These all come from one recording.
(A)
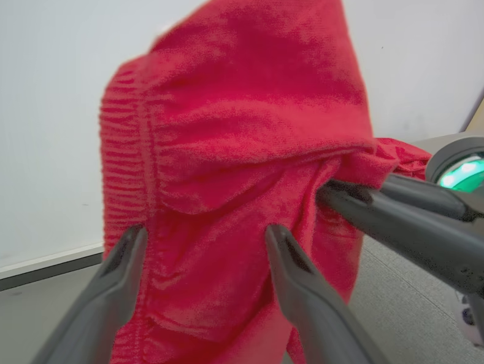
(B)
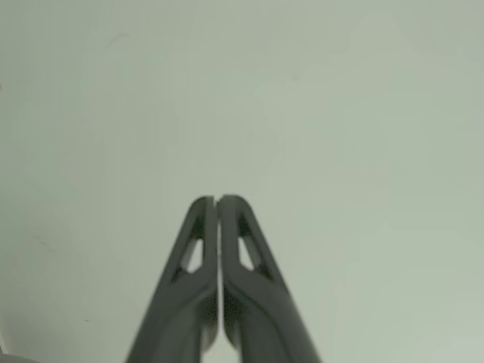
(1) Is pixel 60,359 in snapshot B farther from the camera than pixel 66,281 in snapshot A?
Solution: Yes.
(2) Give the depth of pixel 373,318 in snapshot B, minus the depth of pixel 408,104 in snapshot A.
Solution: -30.5 centimeters.
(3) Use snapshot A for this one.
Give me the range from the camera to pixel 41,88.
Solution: 51.1 centimeters.
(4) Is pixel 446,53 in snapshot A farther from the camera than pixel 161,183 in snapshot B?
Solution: Yes.
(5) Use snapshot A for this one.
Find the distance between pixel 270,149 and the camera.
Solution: 10.5 centimeters.
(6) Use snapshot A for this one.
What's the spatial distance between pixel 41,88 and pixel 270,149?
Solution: 57.4 centimeters.
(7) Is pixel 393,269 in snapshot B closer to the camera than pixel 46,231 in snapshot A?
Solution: No.
